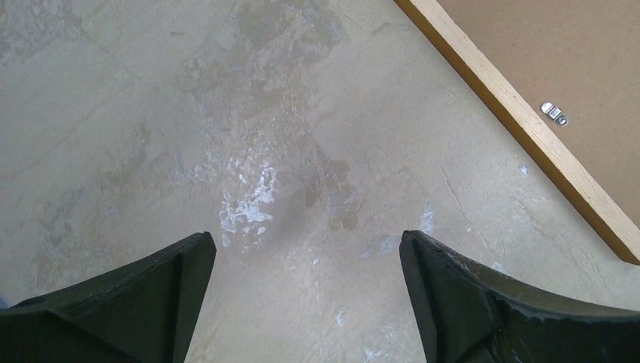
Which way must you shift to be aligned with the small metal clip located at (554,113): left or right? right
